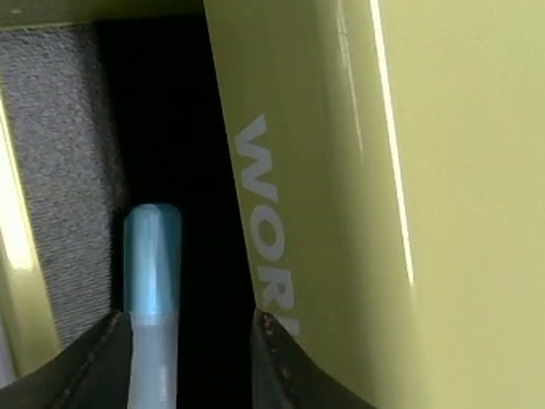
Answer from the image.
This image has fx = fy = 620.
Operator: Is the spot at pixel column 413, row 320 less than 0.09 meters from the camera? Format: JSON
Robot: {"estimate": false}
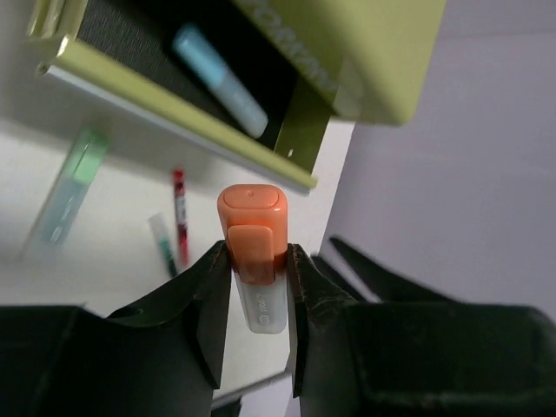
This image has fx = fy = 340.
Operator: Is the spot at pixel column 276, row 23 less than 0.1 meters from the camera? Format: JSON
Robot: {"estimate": false}
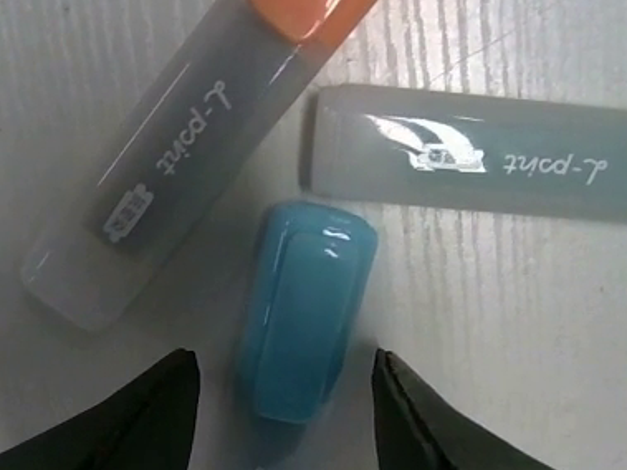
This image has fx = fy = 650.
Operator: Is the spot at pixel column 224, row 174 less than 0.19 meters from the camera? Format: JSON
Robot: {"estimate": true}
